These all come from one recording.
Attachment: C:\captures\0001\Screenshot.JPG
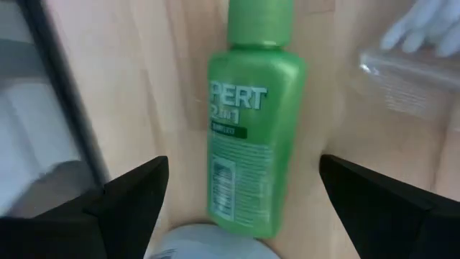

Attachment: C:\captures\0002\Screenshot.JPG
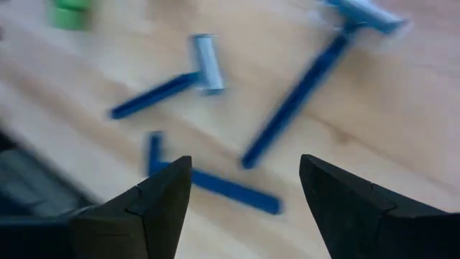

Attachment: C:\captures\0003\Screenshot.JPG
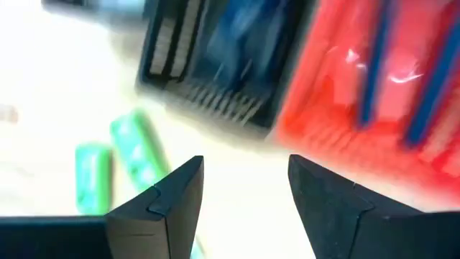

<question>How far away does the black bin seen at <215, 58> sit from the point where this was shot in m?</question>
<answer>0.200</answer>
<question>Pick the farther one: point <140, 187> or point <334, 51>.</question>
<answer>point <140, 187></answer>
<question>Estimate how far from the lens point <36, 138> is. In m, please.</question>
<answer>0.314</answer>
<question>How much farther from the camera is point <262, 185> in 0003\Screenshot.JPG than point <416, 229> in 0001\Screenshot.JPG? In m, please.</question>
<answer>0.158</answer>
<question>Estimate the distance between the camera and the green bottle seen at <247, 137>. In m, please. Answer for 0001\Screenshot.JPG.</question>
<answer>0.084</answer>
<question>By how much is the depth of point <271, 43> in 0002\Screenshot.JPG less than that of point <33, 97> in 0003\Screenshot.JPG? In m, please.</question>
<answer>0.162</answer>
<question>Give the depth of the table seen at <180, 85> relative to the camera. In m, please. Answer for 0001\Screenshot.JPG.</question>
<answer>0.113</answer>
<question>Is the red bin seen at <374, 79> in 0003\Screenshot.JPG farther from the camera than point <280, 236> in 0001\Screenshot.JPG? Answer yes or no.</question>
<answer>Yes</answer>
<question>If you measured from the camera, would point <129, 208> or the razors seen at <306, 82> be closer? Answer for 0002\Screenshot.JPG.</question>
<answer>point <129, 208></answer>
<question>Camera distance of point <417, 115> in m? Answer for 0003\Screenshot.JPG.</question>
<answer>0.168</answer>
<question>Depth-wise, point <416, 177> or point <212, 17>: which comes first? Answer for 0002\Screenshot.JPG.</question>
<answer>point <416, 177></answer>
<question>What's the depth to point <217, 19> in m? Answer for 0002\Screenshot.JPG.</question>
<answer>0.152</answer>
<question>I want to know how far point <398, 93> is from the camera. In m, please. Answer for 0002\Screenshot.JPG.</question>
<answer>0.121</answer>
